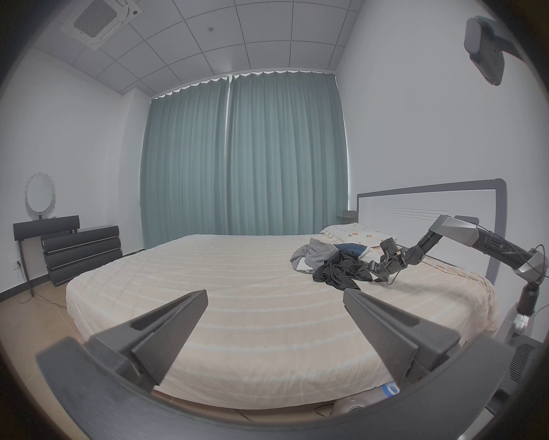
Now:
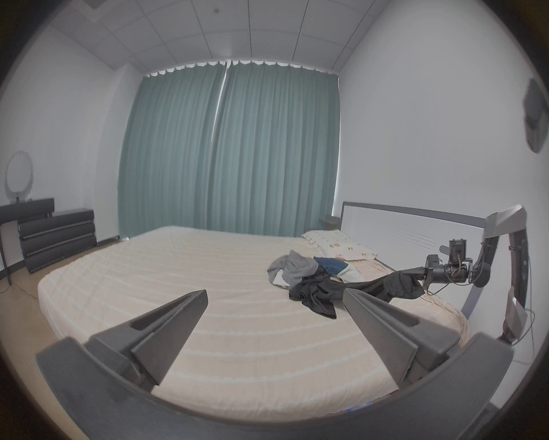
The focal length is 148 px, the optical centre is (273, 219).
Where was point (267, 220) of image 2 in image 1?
[285, 221]
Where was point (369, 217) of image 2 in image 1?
[384, 204]
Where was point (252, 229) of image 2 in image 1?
[272, 231]
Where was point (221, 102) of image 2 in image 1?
[229, 116]
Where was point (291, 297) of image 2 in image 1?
[315, 279]
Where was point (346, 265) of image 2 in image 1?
[365, 247]
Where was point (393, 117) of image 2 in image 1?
[390, 105]
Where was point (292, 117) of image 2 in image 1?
[297, 120]
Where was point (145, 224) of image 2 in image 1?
[169, 236]
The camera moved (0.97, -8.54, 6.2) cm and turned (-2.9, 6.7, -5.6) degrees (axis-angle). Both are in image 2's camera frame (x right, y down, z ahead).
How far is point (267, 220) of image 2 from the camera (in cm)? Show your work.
In image 1: (285, 221)
Lens distortion: small
Without the rotation = (285, 221) rotated by (2.9, -6.7, 5.6) degrees = (268, 214)
Shift in y = 214 - 220 = -6 px, too small to triangulate
Depth ~ 190.4 cm
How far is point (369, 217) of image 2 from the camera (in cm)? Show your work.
In image 1: (384, 204)
Lens distortion: too large to triangulate
Depth ~ 113.8 cm
